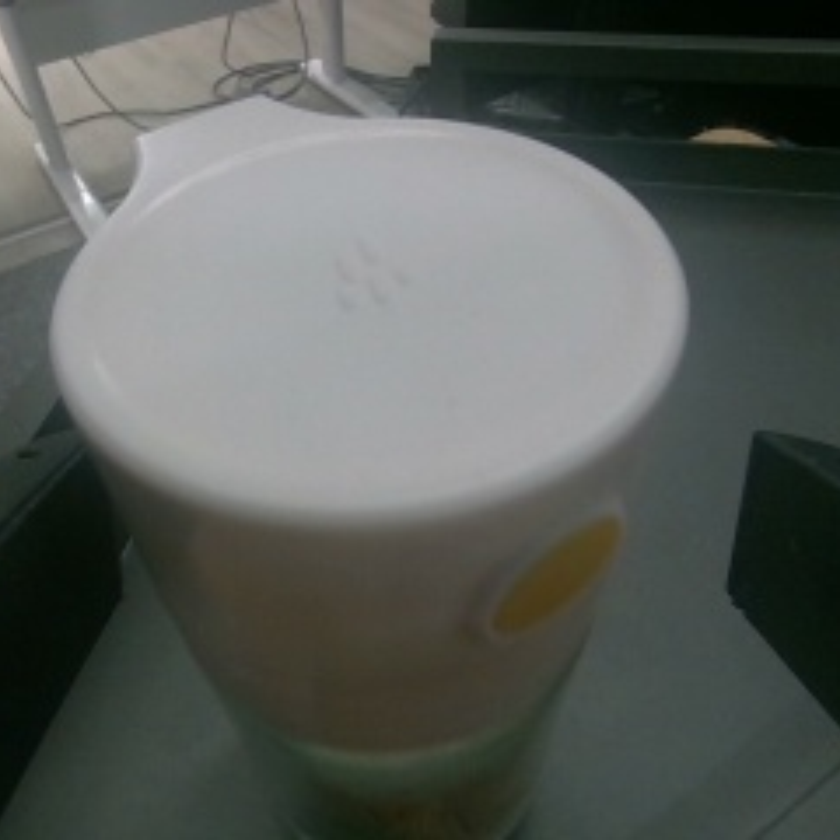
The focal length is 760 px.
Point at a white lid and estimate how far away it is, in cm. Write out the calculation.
Pixel: (369, 327)
Edges: (64, 287), (677, 353)
Span in the image = √((677 - 64)² + (353 - 287)²) = 617 px
Actual span ≈ 6.7 cm
Depth = focal length · actual span / span in the image = 760 · 6.7 / 617 = 8.3 cm
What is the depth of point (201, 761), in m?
0.174
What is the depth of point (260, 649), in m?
0.086
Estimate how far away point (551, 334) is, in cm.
7.7
